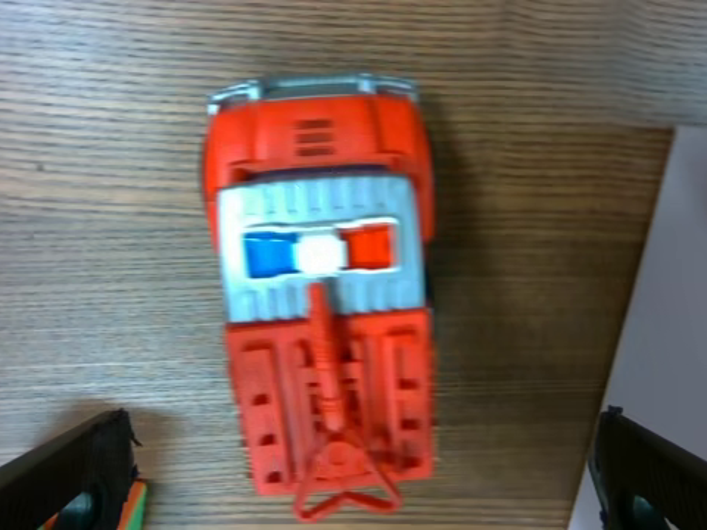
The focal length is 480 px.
**Can you see whether the red moulded plastic fire truck at x=324, y=339 or the spot at x=498, y=80 is farther from the camera?**
the spot at x=498, y=80

**Find the distance between the spot at x=187, y=237 and the camera. Measure in centimetres. No need to be exact.**
16cm

**distance from camera to the spot at x=201, y=343? Measure in centimetres. No need to be exact.**
18cm

**The spot at x=140, y=221 is how far from the camera? Measure in centimetres. No need to be exact.**
16cm

**i need the depth for the spot at x=507, y=252
Measure in centimetres. No need to be exact.**
17cm

**If you stretched a string from the spot at x=140, y=221 straight to the red moulded plastic fire truck at x=324, y=339, how long would it be? Measure in centimetres. No need to be exact.**
9cm

**How far is the spot at x=261, y=290 from me, looking through this camera? Measure in centimetres. No need to be exact.**
10cm

**Tell me how far into the scene the spot at x=611, y=220 sits, measured from the camera. Measure in centimetres. No need to be exact.**
17cm

